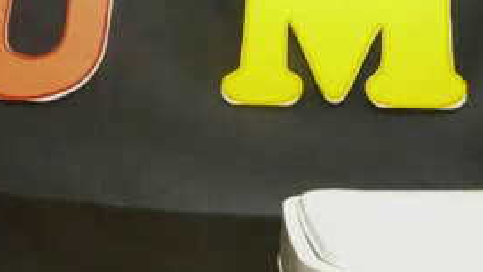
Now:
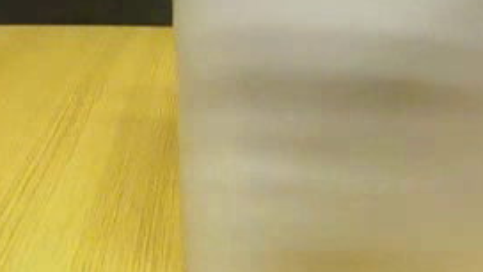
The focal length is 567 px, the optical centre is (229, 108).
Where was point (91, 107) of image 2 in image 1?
out of view
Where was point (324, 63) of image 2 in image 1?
out of view
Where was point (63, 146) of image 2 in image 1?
out of view
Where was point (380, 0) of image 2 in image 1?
out of view
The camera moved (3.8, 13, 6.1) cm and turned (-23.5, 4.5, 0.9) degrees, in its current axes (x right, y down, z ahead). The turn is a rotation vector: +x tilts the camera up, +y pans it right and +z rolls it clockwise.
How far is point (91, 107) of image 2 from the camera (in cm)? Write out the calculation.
Same point in image 1: out of view, so can't triangulate
Depth by eye ~ 48.3 cm
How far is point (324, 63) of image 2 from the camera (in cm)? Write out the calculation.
Same point in image 1: out of view, so can't triangulate
Depth by eye ~ 20.1 cm
